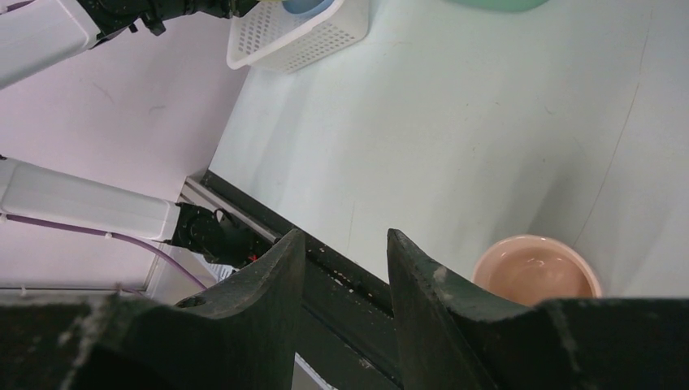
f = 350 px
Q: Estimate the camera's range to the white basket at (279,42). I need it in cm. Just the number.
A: 50.5
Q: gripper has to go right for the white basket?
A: No
